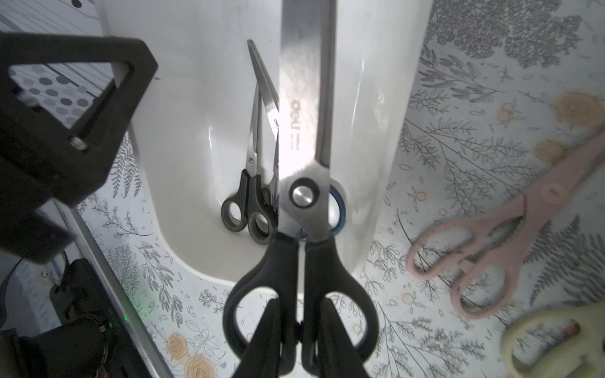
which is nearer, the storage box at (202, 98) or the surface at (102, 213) I'd say the storage box at (202, 98).
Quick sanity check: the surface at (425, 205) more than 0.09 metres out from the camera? yep
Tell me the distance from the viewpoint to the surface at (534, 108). 18.6 centimetres.
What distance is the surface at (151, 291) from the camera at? About 26.7 centimetres.
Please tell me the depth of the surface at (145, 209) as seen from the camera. I'd estimate 28.2 centimetres.
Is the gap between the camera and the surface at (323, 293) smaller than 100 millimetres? yep
